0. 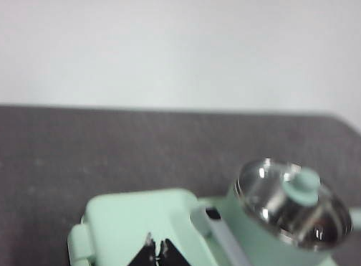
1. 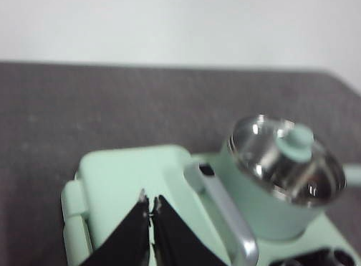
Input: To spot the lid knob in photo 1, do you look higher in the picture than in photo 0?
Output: yes
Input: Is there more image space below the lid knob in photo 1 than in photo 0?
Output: yes
